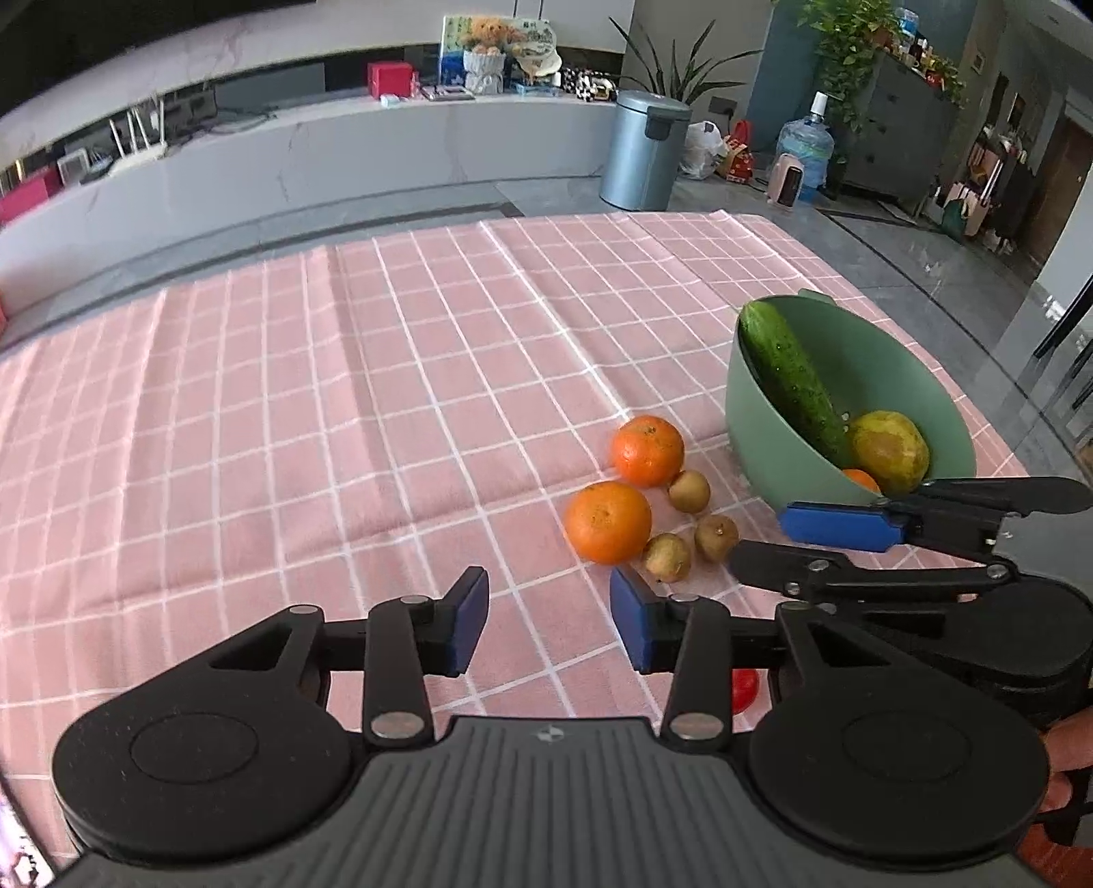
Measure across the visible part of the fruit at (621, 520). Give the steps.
True span ≈ 4.6 cm
Edges: (565, 533), (652, 513)
Span in pixels = √((652 - 565)² + (533 - 513)²) = 89 px
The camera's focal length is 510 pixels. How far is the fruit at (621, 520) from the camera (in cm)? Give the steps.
Depth = focal length × true span / span in pixels = 510 × 4.6 / 89 = 26.4 cm
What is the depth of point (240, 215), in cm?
125.5
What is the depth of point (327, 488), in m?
0.28
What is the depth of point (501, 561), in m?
0.27
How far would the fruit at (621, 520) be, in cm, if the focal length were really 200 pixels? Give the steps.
Depth = focal length × true span / span in pixels = 200 × 4.6 / 89 = 10.3 cm
